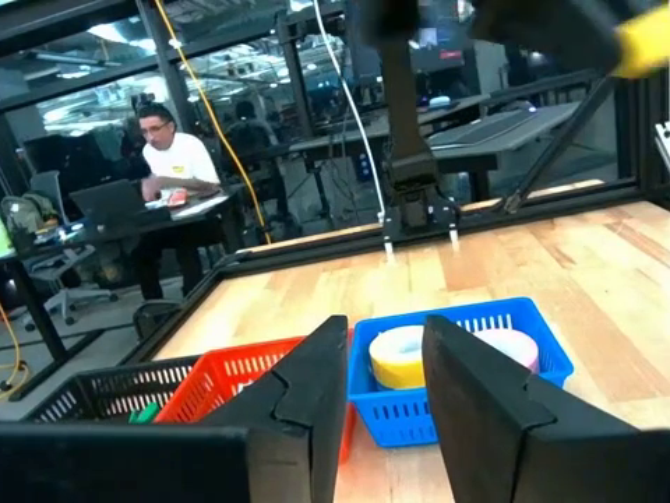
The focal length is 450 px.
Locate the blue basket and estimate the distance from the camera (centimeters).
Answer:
(547,359), 32.0 centimeters

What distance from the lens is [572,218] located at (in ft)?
2.287

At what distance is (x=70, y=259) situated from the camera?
11.665 ft

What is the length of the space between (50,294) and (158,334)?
3646mm

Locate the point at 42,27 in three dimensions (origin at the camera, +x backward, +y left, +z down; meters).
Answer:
(-3.279, 2.112, -1.618)

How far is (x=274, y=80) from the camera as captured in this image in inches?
129.58

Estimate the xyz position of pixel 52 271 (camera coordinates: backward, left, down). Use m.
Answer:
(-3.515, 2.194, 0.157)

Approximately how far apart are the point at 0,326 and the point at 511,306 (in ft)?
14.357

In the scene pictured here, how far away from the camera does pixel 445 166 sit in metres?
1.129

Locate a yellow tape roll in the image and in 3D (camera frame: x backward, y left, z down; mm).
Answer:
(401, 355), at (-356, -53, 82)

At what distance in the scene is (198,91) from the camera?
3.236m

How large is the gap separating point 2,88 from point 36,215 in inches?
56.79

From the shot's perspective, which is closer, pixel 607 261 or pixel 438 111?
pixel 607 261

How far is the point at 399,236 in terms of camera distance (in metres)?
0.755

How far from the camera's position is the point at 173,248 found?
2472 millimetres

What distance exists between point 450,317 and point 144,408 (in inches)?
12.39

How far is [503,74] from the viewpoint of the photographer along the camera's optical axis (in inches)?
123.29

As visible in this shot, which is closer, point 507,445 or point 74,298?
point 507,445

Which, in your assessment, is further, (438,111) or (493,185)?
(438,111)
